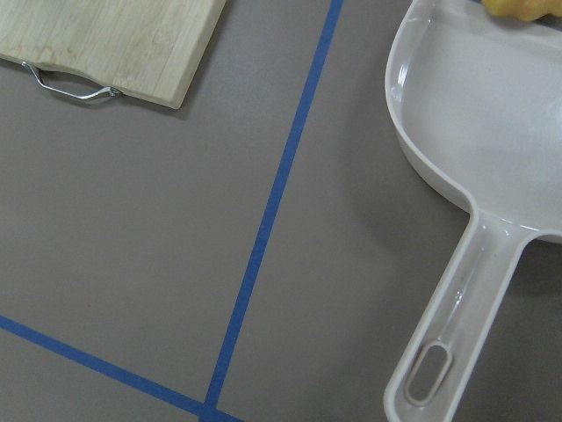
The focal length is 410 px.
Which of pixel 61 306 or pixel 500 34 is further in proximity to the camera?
pixel 61 306

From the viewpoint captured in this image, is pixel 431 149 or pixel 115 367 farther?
pixel 115 367

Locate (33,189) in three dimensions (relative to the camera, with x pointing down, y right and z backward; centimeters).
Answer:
(-2.2, -23.0, -37.8)

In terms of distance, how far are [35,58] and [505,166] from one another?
0.421m

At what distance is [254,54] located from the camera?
1.165 feet

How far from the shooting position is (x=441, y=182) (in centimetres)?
25.8

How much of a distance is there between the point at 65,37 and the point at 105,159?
4.97 inches

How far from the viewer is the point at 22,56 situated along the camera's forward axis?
0.391 meters

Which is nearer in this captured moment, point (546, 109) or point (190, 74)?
point (546, 109)

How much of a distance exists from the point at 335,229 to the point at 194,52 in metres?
0.195

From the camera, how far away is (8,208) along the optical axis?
1.248ft

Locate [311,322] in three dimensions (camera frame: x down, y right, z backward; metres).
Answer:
(0.081, 0.022, -0.303)

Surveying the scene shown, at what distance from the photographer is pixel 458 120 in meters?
0.305

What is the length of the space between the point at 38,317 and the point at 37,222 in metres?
0.085

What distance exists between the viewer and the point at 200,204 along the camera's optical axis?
33.9 centimetres

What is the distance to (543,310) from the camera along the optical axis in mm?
272

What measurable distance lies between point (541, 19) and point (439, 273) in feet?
0.683

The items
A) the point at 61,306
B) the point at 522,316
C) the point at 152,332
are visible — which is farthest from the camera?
the point at 61,306

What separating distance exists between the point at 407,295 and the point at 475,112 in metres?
0.145

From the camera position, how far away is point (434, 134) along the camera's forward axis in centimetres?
30.8

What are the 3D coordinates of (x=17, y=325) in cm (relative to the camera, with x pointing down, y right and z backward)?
(9.8, -23.1, -35.6)

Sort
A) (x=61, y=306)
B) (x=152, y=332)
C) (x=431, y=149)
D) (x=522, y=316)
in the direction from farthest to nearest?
(x=61, y=306) > (x=152, y=332) > (x=431, y=149) > (x=522, y=316)

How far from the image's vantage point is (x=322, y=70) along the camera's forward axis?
338mm
